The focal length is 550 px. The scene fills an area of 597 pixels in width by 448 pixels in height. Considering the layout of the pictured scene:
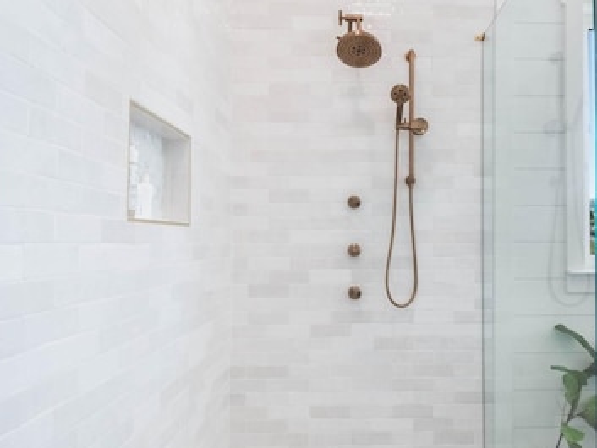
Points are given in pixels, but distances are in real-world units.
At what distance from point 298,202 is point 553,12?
129cm

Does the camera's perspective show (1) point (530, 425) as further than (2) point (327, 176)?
No

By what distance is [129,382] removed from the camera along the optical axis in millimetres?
1381

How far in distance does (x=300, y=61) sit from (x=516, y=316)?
144 cm

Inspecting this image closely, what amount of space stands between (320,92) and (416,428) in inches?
61.6

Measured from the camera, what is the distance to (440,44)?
8.04 ft

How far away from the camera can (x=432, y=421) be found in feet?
7.86

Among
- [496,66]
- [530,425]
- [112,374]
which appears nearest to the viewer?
[112,374]

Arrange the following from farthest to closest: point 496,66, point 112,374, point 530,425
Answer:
point 496,66 → point 530,425 → point 112,374

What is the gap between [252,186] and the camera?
2.51 meters

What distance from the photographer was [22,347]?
38.1 inches

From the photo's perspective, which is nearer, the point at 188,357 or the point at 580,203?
the point at 580,203

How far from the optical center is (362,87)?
2.47 meters

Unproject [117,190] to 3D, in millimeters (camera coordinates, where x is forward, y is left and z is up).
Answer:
(1346, 414, 78)

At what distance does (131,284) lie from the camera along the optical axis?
1.41 m

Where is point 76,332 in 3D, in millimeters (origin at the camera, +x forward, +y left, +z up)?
(1141, 428, -213)

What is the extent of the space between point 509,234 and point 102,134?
1.50 m

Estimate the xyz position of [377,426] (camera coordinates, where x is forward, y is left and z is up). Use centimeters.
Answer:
(241, -36, -90)

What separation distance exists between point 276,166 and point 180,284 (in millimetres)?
883

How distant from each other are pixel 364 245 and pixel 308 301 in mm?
353

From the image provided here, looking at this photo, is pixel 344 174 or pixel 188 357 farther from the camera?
pixel 344 174

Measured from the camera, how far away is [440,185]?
95.8 inches

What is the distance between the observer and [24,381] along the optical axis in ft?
3.19
